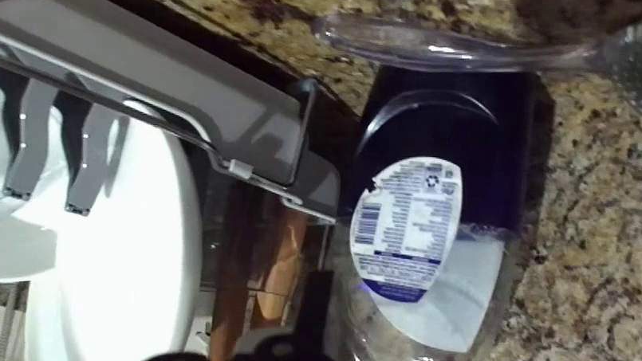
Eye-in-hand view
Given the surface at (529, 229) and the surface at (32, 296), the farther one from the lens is the surface at (32, 296).
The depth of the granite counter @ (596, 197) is 34 cm.
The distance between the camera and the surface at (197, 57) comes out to 37 cm.
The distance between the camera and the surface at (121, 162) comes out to 42 cm.
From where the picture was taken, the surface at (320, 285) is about 14 cm away.
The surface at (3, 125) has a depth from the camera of 39 cm.
